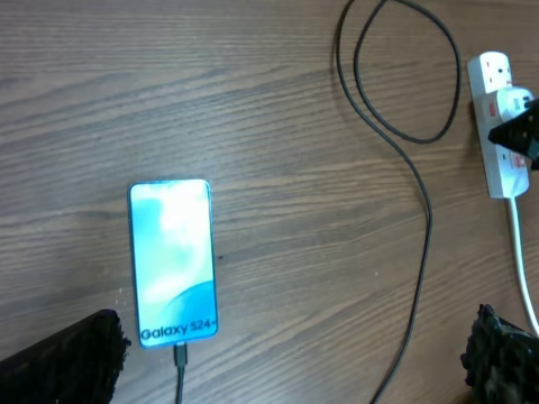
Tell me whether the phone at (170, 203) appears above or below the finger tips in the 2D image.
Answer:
Above
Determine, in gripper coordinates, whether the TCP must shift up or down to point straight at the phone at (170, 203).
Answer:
Down
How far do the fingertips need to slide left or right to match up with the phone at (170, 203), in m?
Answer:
Left: 0.13 metres
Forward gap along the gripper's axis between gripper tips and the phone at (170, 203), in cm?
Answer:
About 25 centimetres
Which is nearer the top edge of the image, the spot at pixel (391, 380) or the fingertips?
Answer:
The fingertips
